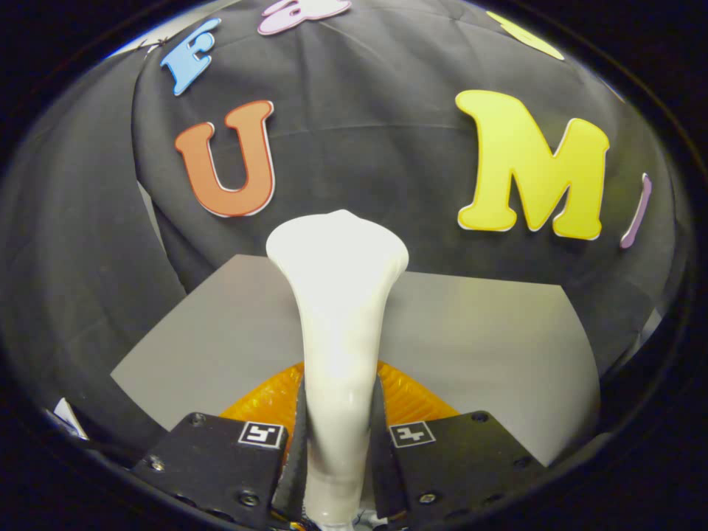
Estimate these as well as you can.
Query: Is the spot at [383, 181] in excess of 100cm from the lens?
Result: no
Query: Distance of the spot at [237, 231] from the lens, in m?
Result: 0.515m
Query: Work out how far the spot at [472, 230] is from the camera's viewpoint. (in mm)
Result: 419mm
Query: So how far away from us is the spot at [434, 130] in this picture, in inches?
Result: 12.8in
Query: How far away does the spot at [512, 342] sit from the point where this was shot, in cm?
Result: 15.0cm
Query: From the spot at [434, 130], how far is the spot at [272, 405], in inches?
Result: 17.7in
